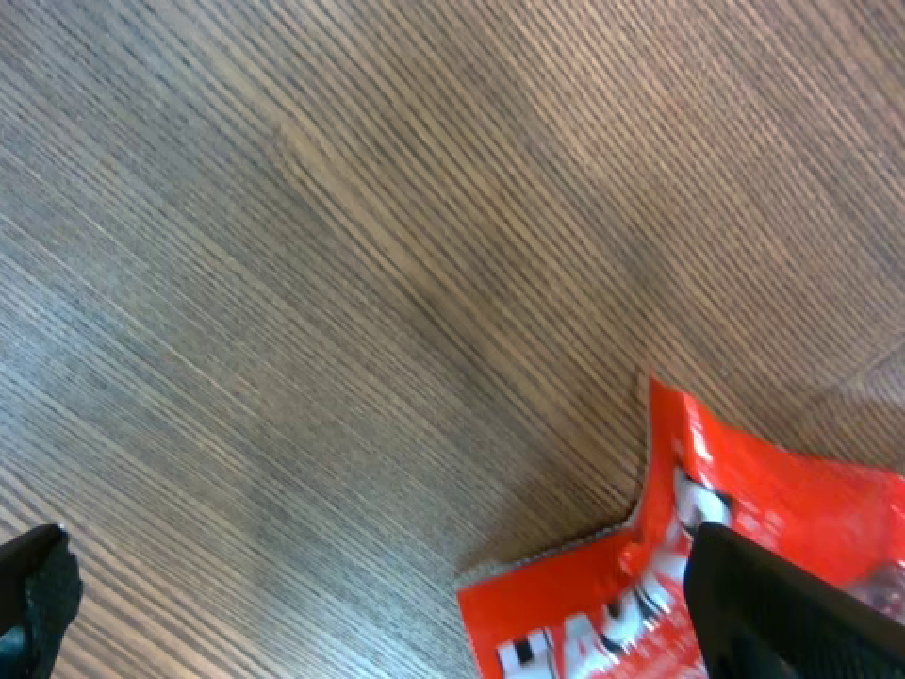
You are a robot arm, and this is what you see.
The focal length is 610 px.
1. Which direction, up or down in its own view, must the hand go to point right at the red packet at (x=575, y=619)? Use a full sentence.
To point straight at the red packet at (x=575, y=619), the robot's hand shifts in its camera picture down.
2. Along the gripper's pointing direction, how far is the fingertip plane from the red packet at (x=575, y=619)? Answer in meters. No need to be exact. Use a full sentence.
For the fingertips to be even with the red packet at (x=575, y=619), the arm must advance 0.06 metres.
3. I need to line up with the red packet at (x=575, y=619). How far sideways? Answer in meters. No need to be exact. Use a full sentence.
To line the gripper up with the red packet at (x=575, y=619), it needs to move 0.06 metres to the right.
